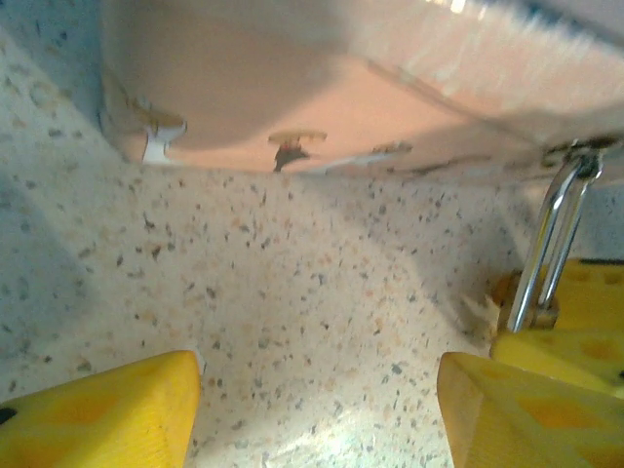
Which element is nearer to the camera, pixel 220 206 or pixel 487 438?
pixel 487 438

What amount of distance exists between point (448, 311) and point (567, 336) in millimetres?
41

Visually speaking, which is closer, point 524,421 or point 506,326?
point 524,421

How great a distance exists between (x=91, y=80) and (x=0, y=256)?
0.049 m

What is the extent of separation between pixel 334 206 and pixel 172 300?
0.061 meters

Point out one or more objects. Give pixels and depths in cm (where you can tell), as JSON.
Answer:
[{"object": "shackle", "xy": [546, 245], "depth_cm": 12.1}, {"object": "tin", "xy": [322, 88]}]

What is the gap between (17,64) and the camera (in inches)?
3.61

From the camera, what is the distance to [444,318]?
0.494ft

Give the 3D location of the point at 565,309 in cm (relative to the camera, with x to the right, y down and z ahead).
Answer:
(9.9, 3.0, 14.6)

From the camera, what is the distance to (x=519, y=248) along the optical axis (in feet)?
0.586

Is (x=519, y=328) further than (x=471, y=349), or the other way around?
(x=471, y=349)

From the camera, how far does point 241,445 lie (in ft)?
0.354

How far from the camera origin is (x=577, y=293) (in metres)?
0.145

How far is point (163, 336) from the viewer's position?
10.1 cm

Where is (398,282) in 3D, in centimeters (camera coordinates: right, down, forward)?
(3.2, 1.8, 14.1)

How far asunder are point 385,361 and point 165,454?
0.082 meters

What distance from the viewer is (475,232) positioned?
16.5 centimetres

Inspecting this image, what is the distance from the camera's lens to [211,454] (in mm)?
104
